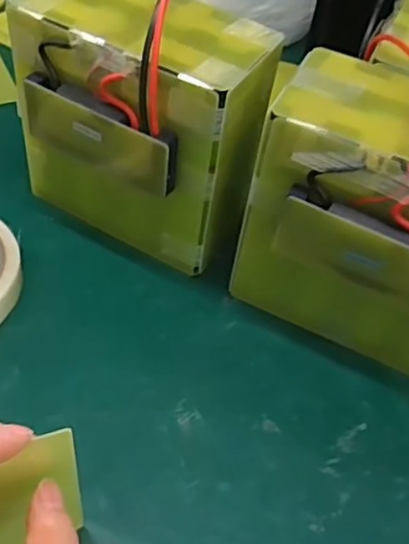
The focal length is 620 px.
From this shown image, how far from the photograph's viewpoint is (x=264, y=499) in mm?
320

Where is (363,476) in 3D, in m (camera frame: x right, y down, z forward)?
(0.084, 0.109, 0.332)

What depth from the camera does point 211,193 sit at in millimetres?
351

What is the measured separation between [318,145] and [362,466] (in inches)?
6.82

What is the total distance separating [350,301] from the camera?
35.0 cm

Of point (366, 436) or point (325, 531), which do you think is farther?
point (366, 436)

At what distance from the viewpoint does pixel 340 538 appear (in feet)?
1.02

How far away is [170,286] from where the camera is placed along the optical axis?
1.315 ft

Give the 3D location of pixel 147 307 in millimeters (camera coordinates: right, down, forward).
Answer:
(-36, 22, 388)

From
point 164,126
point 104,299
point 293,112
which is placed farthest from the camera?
point 104,299

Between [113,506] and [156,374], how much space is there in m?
0.08

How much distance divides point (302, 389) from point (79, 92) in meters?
0.21

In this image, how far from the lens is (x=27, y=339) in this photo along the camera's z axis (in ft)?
1.20

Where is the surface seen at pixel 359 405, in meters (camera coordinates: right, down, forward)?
(0.090, 0.077, 0.361)

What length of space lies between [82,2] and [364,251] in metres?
0.20

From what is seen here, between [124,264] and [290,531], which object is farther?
[124,264]

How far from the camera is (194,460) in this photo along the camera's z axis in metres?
0.33

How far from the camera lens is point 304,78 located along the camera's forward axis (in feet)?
1.02

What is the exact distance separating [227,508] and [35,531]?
0.12m

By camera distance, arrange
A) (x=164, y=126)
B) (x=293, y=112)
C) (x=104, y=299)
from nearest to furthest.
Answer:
(x=293, y=112), (x=164, y=126), (x=104, y=299)

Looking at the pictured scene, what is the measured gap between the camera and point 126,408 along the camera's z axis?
0.34 meters

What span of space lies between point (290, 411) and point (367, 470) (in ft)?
0.17
